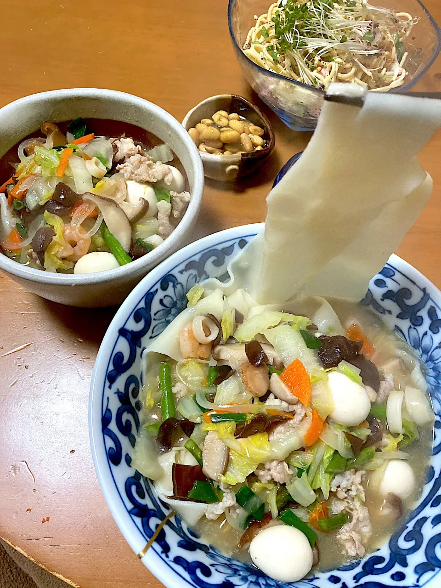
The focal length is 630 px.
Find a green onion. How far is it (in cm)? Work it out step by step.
Position in the image: (166, 392)
Opposite edges: (164, 361), (168, 418)
Apparent size = sqrt((168 - 164)^2 + (418 - 361)^2) = 57 px
Actual size: about 3.8 cm
Distance = focal length * actual size / apparent size = 630 * 3.8 / 57 = 42.0 cm
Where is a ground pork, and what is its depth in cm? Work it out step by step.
Position in the image: (353, 508)
Opposite edges: (346, 472), (357, 556)
Apparent size = sqrt((357 - 346)^2 + (556 - 472)^2) = 85 px
Actual size: about 5.4 cm
Distance = focal length * actual size / apparent size = 630 * 5.4 / 85 = 40.0 cm
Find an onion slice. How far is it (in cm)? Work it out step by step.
Position in the image: (394, 411)
Opposite edges: (394, 390), (396, 434)
Apparent size = sqrt((396 - 394)^2 + (434 - 390)^2) = 44 px
Actual size: about 3.0 cm
Distance = focal length * actual size / apparent size = 630 * 3.0 / 44 = 43.0 cm
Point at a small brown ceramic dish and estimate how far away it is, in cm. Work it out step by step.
Position in the image: (235, 160)
Opposite edges: (217, 96), (245, 175)
Apparent size = sqrt((245 - 217)^2 + (175 - 96)^2) = 84 px
Actual size: about 7.2 cm
Distance = focal length * actual size / apparent size = 630 * 7.2 / 84 = 54.0 cm
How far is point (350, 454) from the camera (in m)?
0.399
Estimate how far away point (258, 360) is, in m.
0.412
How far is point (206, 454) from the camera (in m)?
0.395
